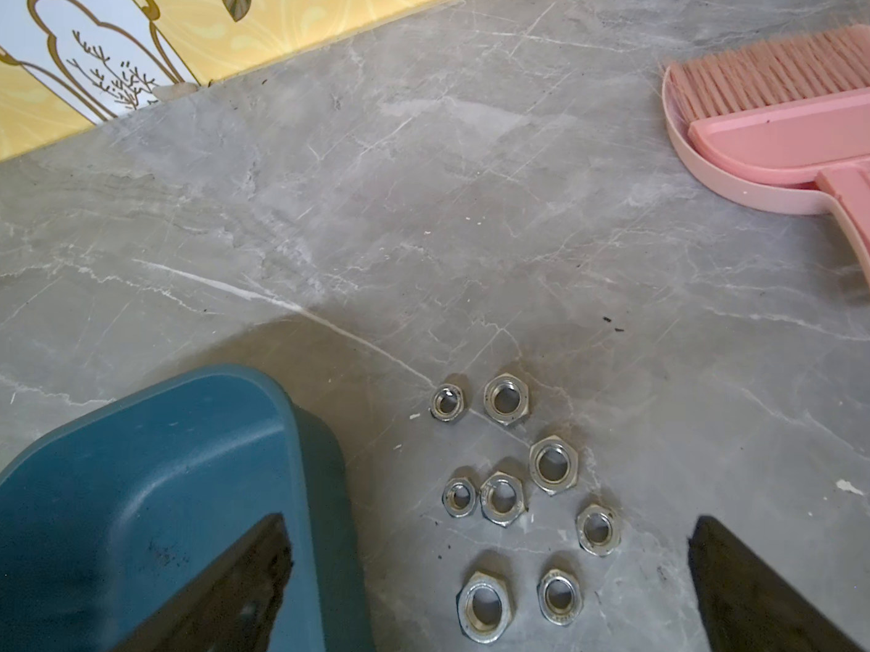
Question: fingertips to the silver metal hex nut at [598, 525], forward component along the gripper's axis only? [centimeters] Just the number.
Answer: 7.2

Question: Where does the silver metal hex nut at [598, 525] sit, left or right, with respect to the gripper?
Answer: right

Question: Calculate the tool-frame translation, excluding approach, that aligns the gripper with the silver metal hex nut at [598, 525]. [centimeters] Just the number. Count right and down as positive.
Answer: 5.5, 9.2

